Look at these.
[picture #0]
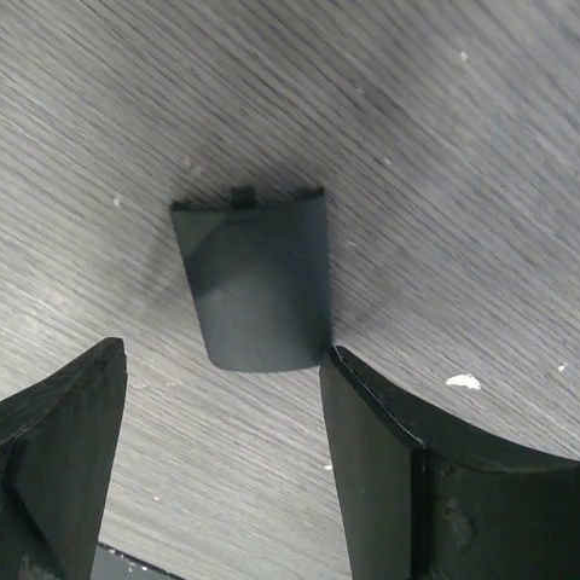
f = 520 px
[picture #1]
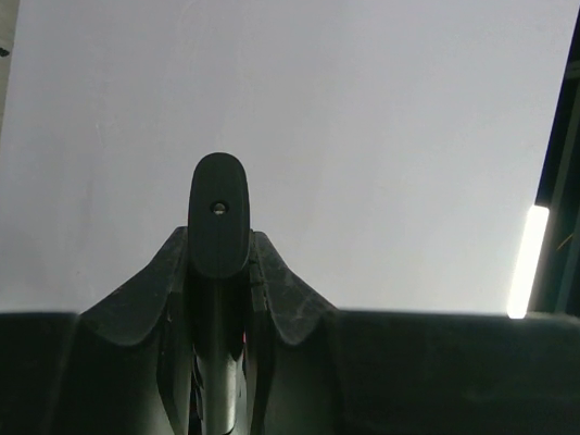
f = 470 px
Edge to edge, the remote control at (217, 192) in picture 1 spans 14mm.
